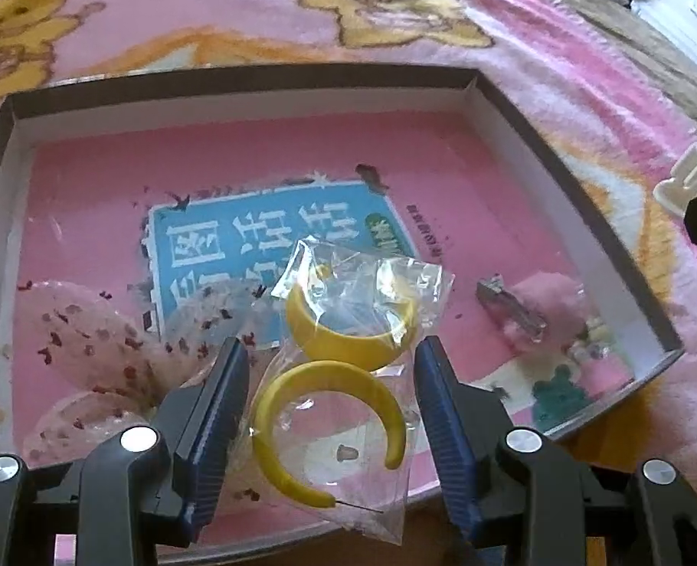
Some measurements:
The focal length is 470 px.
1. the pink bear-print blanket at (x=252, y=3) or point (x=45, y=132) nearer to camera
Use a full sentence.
Between the pink bear-print blanket at (x=252, y=3) and point (x=45, y=132), the one that comes first in depth is point (x=45, y=132).
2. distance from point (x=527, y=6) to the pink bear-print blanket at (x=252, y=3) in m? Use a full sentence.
The direct distance between point (x=527, y=6) and the pink bear-print blanket at (x=252, y=3) works out to 0.345m.
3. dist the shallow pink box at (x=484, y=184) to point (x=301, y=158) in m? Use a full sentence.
The estimated distance from point (x=301, y=158) to the shallow pink box at (x=484, y=184) is 0.111m.
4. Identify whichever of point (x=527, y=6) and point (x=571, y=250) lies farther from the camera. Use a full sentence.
From the camera's viewpoint, the farther of point (x=527, y=6) and point (x=571, y=250) is point (x=527, y=6).
